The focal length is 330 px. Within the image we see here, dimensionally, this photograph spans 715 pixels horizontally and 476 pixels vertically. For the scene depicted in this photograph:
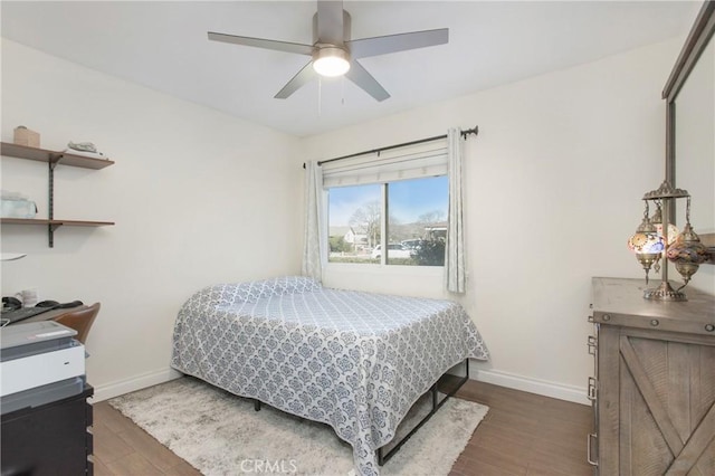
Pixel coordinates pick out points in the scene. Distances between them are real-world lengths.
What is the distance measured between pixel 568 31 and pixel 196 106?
3120mm

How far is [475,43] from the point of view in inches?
89.1

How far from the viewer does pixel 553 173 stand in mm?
2652

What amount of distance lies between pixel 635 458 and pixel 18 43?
400 cm

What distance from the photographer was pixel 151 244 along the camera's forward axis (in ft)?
9.57

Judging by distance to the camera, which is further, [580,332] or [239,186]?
[239,186]

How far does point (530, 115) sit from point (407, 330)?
2050 millimetres

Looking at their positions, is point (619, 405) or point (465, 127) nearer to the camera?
point (619, 405)

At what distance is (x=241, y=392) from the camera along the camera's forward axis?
7.88 feet

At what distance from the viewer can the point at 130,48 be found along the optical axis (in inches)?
91.6

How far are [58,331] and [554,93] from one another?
10.9 ft

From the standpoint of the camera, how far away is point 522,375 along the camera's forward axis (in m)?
2.78

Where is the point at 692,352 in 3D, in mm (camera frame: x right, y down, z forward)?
(1057, 362, 1056)

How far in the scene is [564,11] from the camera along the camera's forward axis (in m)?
1.95

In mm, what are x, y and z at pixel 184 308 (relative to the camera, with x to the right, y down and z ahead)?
(-1548, 636, 2998)

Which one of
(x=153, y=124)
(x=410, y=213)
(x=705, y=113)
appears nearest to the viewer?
(x=705, y=113)

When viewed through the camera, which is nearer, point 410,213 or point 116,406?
point 116,406

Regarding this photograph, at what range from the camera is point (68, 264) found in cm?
246

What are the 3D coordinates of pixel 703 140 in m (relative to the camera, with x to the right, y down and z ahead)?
(1.67, -0.47, 1.61)

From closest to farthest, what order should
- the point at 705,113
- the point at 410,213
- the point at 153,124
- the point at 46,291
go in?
the point at 705,113
the point at 46,291
the point at 153,124
the point at 410,213

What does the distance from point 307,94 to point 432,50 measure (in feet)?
3.93

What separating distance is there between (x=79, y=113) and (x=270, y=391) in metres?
2.51

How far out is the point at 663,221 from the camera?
169 centimetres
